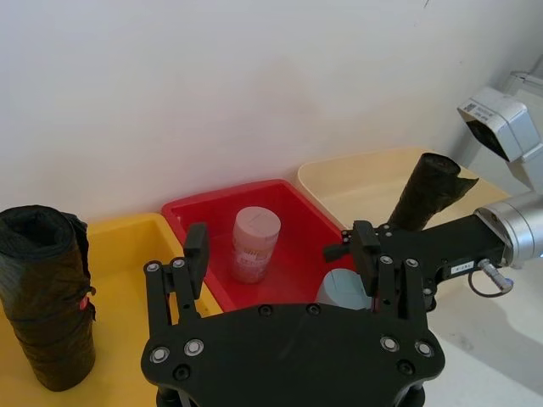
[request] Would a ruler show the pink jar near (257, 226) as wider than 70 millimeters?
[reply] no
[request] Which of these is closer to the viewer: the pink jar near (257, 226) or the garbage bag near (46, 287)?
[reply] the garbage bag
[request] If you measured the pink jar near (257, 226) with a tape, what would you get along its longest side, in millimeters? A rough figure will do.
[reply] 93 millimeters
